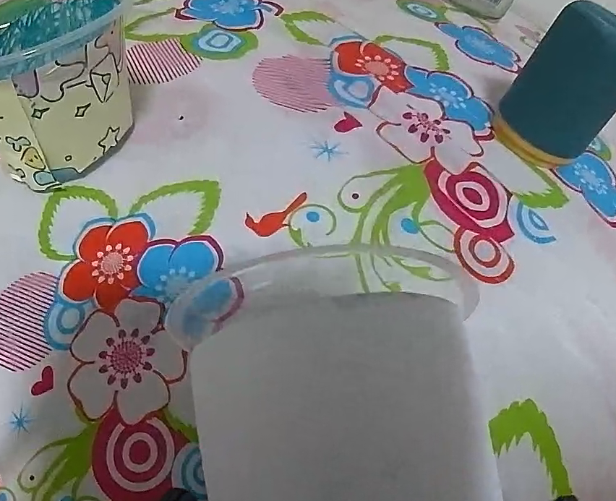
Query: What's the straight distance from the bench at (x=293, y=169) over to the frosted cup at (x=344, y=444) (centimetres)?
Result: Straight line: 14.5 cm.
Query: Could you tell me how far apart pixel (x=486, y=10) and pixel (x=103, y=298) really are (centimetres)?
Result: Close to 45.8 cm.
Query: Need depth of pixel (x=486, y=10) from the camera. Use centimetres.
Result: Somewhere near 40.5 cm.
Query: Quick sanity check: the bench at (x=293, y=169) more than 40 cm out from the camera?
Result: Nope.
